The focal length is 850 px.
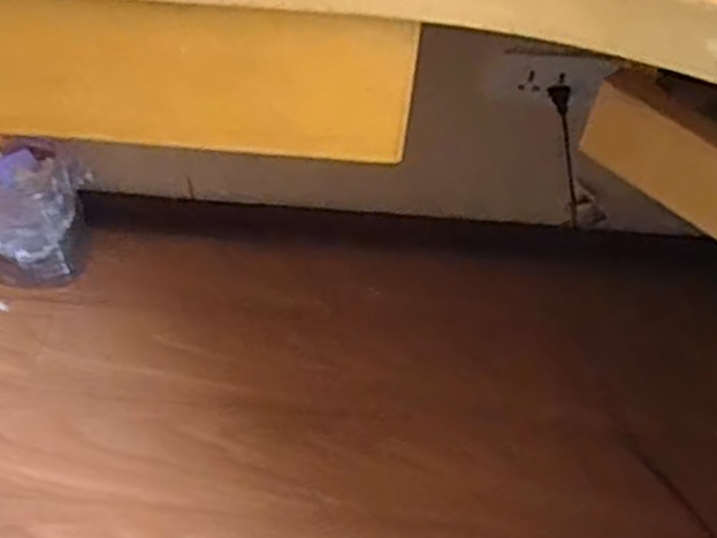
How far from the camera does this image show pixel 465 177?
1.15m

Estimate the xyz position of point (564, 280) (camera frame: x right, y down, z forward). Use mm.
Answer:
(293, 17, 1212)

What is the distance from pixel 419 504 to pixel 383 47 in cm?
72.3

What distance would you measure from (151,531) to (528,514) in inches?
18.25

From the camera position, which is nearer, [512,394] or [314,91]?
[314,91]

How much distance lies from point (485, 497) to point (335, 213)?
48.3 cm

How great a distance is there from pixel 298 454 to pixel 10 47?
2.321ft

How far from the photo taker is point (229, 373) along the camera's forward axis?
3.772 feet

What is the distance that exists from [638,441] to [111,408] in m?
0.69

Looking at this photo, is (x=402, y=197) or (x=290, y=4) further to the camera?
(x=402, y=197)

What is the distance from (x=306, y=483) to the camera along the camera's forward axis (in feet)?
3.46

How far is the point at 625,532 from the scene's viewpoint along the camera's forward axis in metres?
1.03

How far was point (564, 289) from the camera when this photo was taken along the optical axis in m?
1.20

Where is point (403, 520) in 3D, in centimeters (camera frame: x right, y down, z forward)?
(5.5, 30.9, 104.1)

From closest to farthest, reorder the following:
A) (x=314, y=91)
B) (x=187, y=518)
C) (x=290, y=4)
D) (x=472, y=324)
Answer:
1. (x=290, y=4)
2. (x=314, y=91)
3. (x=187, y=518)
4. (x=472, y=324)

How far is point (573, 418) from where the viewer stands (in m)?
1.09

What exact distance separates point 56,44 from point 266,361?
725mm

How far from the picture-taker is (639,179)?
53.3 centimetres

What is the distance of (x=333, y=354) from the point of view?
116.5 centimetres

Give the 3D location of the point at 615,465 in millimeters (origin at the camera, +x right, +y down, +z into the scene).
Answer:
(321, 247, 1064)

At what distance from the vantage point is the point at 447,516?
3.426 ft

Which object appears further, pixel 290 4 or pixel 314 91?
pixel 314 91

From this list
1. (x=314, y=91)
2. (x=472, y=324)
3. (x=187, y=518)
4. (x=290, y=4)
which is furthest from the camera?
(x=472, y=324)
